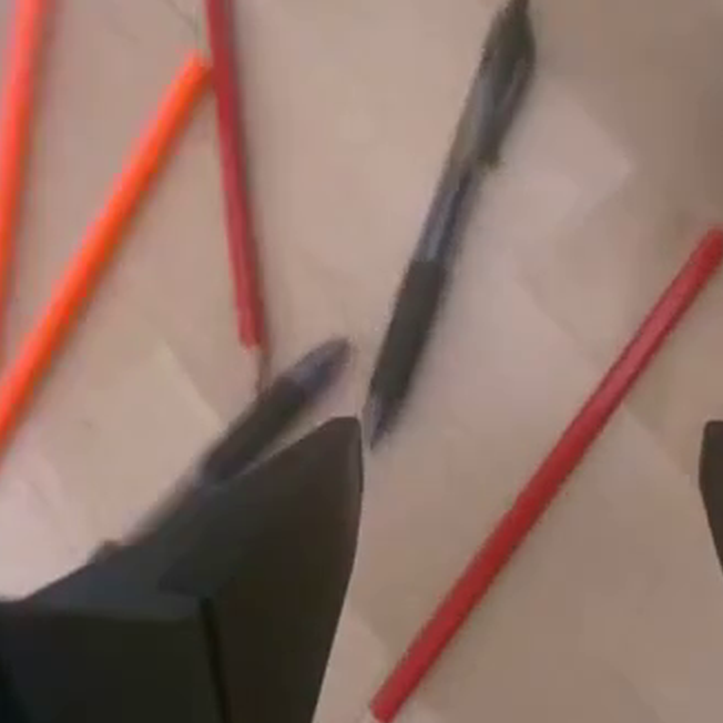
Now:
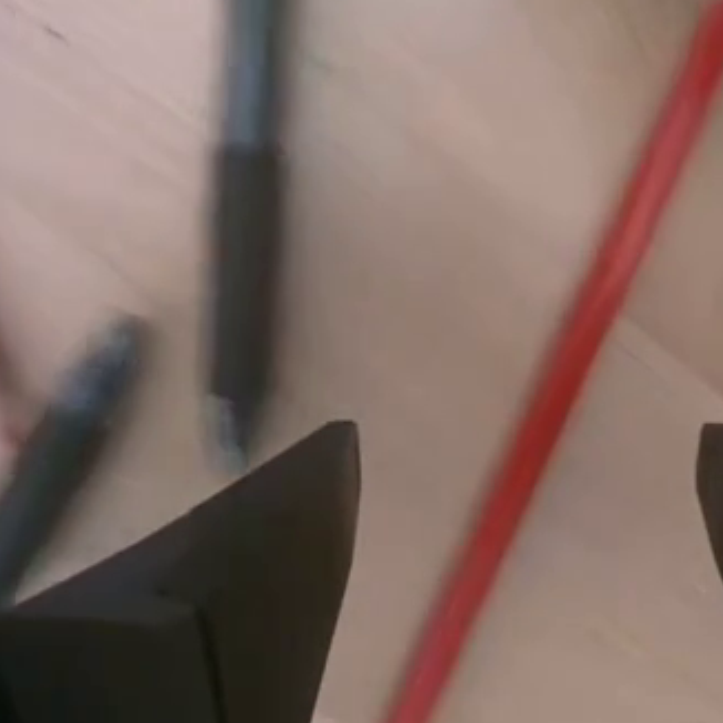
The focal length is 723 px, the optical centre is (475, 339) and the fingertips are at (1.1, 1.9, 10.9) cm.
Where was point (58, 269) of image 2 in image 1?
[313, 306]
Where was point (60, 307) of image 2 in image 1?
[308, 328]
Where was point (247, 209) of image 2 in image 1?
[420, 294]
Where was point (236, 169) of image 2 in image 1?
[420, 272]
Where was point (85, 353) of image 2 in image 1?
[311, 353]
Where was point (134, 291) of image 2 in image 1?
[349, 327]
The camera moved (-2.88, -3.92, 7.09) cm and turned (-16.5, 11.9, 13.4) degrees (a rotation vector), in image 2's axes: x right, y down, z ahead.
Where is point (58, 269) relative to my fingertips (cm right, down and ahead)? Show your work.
Match in image 1: (313, 306)
Lens distortion: small
Without the rotation = (313, 306) rotated by (16.5, -11.9, -13.4) degrees = (102, 143)
Parallax in y = 143 - 269 = -126 px
Pixels from centre = 143 - 339 = -196 px
Depth = (focal length × move down - pixels from centre × move ahead) / parallax = (723 × (-3.92) - (-196) × 7.09) / (-126) = (-2834.16 - (-1389.64)) / (-126) = -1444.52 / (-126) = 11.5 cm
Right of the camera = (x - centre x) × depth / focal length = (58 - 475) × 11.5 / 723 = -6.6 cm
Down from the camera = (y - centre y) × depth / focal length = (269 - 339) × 11.5 / 723 = -1.1 cm
From the fingertips = (right, down, depth) - fingertips = (-6.6, -1.1, 11.5) - (1.1, 1.9, 10.9) = (-7.7, -3.0, 0.6) cm
Between the fingers? no
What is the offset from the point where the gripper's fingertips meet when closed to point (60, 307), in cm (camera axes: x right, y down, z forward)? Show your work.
Match in image 1: (308, 328)
Lens distortion: small
Without the rotation = (308, 328) rotated by (16.5, -11.9, -13.4) degrees = (105, 169)
Parallax in y = 169 - 307 = -138 px
Pixels from centre = 169 - 339 = -170 px
Depth = (focal length × move down - pixels from centre × move ahead) / parallax = (723 × (-3.92) - (-170) × 7.09) / (-138) = (-2834.16 - (-1205.3)) / (-138) = -1628.86 / (-138) = 11.8 cm
Right of the camera = (x - centre x) × depth / focal length = (60 - 475) × 11.8 / 723 = -6.8 cm
Down from the camera = (y - centre y) × depth / focal length = (307 - 339) × 11.8 / 723 = -0.5 cm
From the fingertips = (right, down, depth) - fingertips = (-6.8, -0.5, 11.8) - (1.1, 1.9, 10.9) = (-7.9, -2.4, 0.9) cm
Between the fingers? no
